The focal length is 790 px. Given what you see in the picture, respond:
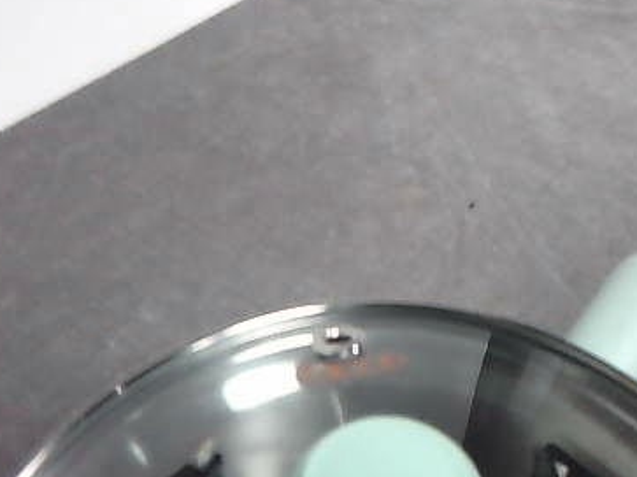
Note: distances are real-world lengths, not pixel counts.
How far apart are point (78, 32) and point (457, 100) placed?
0.838 feet

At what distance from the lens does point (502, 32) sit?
615 mm

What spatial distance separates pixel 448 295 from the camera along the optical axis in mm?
405

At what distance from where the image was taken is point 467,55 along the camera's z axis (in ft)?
1.94

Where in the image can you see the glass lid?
[332,386]

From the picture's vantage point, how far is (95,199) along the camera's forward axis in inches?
18.63

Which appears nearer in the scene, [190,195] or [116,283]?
[116,283]

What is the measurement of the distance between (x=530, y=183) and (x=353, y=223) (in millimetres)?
113

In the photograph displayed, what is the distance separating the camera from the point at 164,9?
1.977 feet

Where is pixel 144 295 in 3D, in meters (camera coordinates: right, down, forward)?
(-0.088, 0.029, 0.412)

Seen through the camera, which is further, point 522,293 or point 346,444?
point 522,293

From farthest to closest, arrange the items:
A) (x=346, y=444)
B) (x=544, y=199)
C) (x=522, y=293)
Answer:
(x=544, y=199) > (x=522, y=293) > (x=346, y=444)

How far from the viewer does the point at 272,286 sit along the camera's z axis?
0.41m

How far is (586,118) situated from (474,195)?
117 mm

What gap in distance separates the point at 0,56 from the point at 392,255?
0.27 m

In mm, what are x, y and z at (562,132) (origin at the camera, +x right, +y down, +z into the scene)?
(158, -69, 512)

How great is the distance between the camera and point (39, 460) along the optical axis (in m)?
0.17

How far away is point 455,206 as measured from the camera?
0.46m
